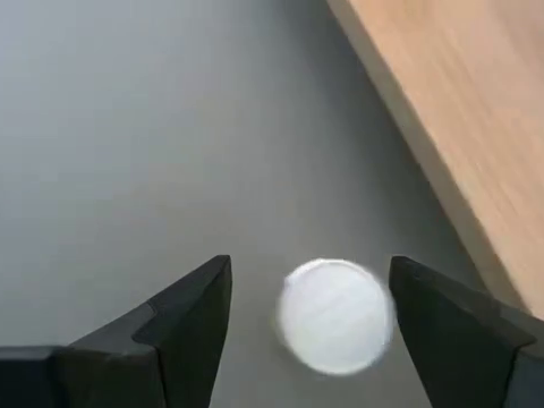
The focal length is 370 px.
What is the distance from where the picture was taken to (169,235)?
134mm

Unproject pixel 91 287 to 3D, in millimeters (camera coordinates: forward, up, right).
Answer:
(128, -29, -63)

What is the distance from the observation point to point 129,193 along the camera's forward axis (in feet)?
0.450

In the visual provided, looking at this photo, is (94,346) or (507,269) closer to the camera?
(94,346)

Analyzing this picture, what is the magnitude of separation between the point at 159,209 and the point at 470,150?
0.361 feet

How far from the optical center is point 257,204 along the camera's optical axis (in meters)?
0.139

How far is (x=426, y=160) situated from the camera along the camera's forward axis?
12.5cm

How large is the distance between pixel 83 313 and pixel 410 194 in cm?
12.8

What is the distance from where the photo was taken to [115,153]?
142 mm

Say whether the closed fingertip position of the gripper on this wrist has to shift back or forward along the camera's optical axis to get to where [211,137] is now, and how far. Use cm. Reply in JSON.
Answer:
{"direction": "forward", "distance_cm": 3.8}

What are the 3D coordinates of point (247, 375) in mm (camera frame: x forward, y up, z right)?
(124, -59, -8)

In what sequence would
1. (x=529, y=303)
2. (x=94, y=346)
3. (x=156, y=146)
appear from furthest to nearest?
1. (x=156, y=146)
2. (x=529, y=303)
3. (x=94, y=346)

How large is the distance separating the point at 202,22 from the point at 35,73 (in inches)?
2.87

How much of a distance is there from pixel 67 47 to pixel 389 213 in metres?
0.151

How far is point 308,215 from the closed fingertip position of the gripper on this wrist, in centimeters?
3.3

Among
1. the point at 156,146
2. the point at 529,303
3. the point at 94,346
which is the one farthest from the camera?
the point at 156,146

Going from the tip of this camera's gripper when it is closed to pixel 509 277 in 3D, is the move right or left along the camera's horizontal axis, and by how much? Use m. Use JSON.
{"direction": "right", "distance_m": 0.060}

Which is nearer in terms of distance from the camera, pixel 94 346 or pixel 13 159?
pixel 94 346

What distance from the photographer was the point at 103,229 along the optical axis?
13.3 cm

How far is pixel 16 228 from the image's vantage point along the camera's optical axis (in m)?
0.132

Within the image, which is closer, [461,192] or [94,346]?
[94,346]

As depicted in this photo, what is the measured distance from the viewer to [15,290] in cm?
12.7

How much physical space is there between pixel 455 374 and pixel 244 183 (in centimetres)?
9.3

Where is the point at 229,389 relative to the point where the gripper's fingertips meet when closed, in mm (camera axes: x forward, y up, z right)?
(14, -43, -26)

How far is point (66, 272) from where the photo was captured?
0.129 m

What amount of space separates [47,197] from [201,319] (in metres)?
0.092

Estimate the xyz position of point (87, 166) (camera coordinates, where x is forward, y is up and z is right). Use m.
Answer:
(0.140, 0.014, -0.070)
